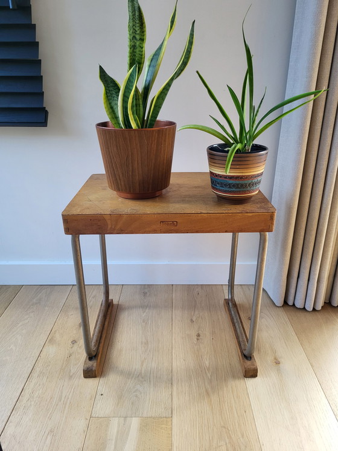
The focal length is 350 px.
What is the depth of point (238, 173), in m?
0.939
